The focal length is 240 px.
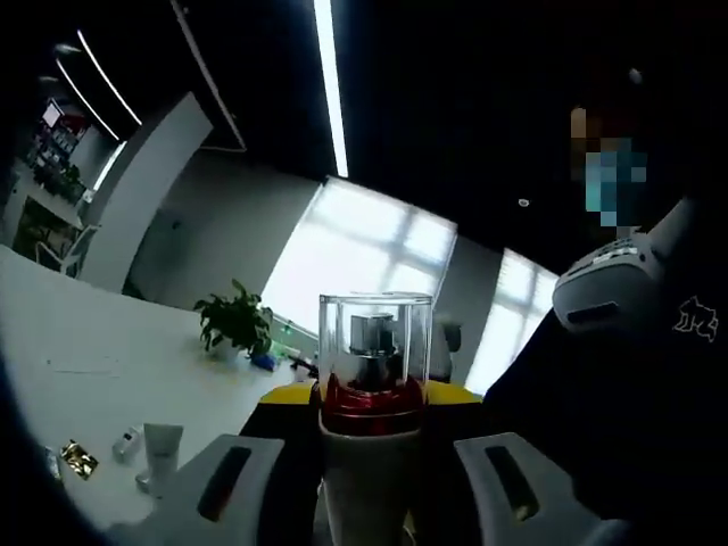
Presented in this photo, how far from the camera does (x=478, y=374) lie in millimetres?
2354

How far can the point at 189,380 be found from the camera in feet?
1.84

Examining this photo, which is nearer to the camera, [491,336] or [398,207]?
[491,336]

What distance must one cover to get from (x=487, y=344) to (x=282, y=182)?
3241 mm

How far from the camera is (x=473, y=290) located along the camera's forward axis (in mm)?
2603

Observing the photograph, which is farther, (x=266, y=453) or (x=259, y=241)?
(x=259, y=241)

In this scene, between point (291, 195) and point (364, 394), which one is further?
point (291, 195)

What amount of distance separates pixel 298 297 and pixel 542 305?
121.47 inches

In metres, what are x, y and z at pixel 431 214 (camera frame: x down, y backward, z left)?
(-0.724, -2.848, -0.782)

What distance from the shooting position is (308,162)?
2965mm

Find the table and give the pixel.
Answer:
(80, 387)

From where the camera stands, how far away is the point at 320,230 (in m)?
2.76

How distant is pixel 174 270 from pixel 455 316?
3586mm

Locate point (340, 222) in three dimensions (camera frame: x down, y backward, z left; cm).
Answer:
(-59.9, -279.9, 32.8)

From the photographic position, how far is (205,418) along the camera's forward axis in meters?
0.44

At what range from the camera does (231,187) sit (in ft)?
9.28

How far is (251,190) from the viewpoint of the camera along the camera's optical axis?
2.83 m

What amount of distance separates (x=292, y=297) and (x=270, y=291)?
0.28 meters
